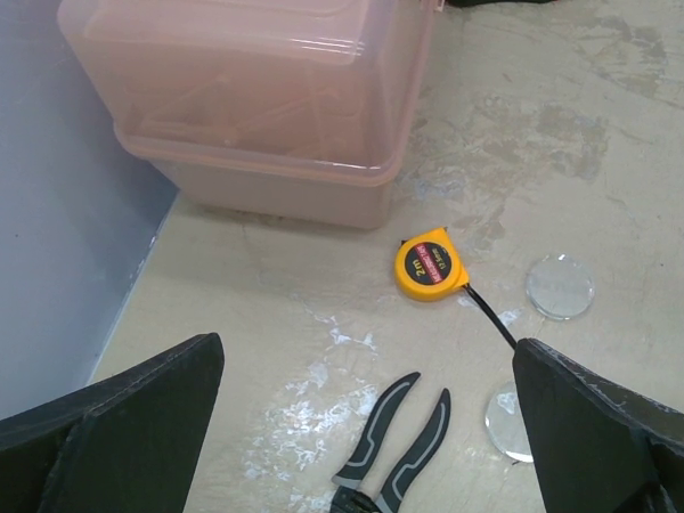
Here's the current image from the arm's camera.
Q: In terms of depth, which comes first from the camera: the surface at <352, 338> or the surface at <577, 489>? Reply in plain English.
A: Closer: the surface at <577, 489>
